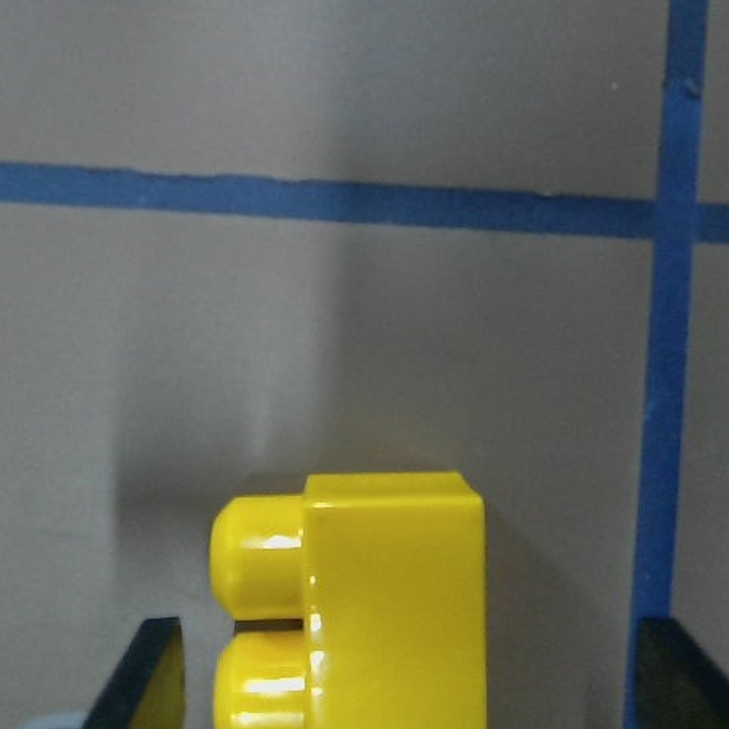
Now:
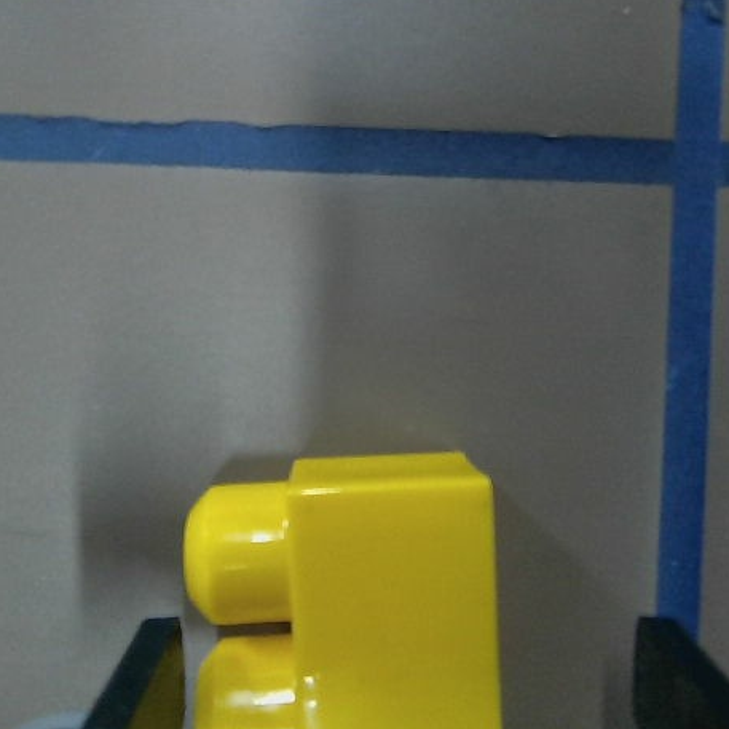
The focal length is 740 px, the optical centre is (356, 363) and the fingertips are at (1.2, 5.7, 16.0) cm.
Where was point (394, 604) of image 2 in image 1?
[393, 607]
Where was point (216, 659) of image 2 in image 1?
[234, 650]
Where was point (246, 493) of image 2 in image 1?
[266, 504]
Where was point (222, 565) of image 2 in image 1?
[243, 567]
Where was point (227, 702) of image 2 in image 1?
[243, 688]
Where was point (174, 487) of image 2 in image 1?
[201, 495]
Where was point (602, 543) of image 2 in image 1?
[582, 557]
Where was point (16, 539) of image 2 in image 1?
[57, 540]
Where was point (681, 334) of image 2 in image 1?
[658, 371]
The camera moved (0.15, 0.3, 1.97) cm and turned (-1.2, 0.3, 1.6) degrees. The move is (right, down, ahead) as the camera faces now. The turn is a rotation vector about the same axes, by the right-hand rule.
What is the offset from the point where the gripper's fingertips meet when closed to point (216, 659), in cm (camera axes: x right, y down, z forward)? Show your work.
Same point in image 1: (234, 650)
Lens distortion: small
Without the rotation = (234, 650) rotated by (1.2, -0.3, -1.6) degrees = (239, 636)
Shift in x = 239 − 216 = 23 px
Pixels from centre = 239 − 356 = -117 px
Depth = (focal length × move right − pixels from centre × move ahead) ÷ shift = (740 × 0.15 − (-117) × 1.97) ÷ 23 = (111 − (-230.49)) ÷ 23 = 341.49 ÷ 23 = 14.8 cm
Right of the camera = (x − centre x) × depth ÷ focal length = (216 − 356) × 14.8 ÷ 740 = -2.8 cm
Down from the camera = (y − centre y) × depth ÷ focal length = (659 − 363) × 14.8 ÷ 740 = 5.9 cm
From the fingertips = (right, down, depth) − fingertips = (-2.8, 5.9, 14.8) − (1.2, 5.7, 16.0) = (-4.0, 0.2, -1.2) cm
Between the fingers? maybe
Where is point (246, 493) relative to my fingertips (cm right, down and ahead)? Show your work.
Same point in image 1: (266, 504)
Lens distortion: small
Without the rotation = (266, 504) rotated by (1.2, -0.3, -1.6) degrees = (266, 491)
Shift in x = 266 − 246 = 20 px
Pixels from centre = 266 − 356 = -90 px
Depth = (focal length × move right − pixels from centre × move ahead) ÷ shift = (740 × 0.15 − (-90) × 1.97) ÷ 20 = (111 − (-177.3)) ÷ 20 = 288.3 ÷ 20 = 14.4 cm
Right of the camera = (x − centre x) × depth ÷ focal length = (246 − 356) × 14.4 ÷ 740 = -2.1 cm
Down from the camera = (y − centre y) × depth ÷ focal length = (493 − 363) × 14.4 ÷ 740 = 2.5 cm
From the fingertips = (right, down, depth) − fingertips = (-2.1, 2.5, 14.4) − (1.2, 5.7, 16.0) = (-3.3, -3.2, -1.6) cm
Between the fingers? no
